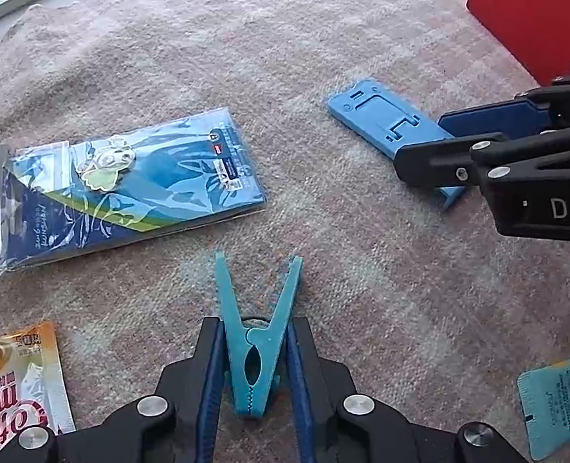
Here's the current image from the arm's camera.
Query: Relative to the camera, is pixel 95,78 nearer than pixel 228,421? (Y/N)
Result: N.
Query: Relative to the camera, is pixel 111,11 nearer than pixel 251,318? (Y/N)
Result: N.
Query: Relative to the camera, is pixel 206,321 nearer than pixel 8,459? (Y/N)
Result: N.
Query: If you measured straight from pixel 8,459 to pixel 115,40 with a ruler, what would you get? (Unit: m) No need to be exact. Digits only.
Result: 0.22
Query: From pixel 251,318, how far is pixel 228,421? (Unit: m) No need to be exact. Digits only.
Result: 0.04
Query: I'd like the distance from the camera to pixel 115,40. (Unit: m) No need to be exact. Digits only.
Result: 0.20
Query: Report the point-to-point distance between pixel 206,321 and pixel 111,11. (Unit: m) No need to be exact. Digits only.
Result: 0.22
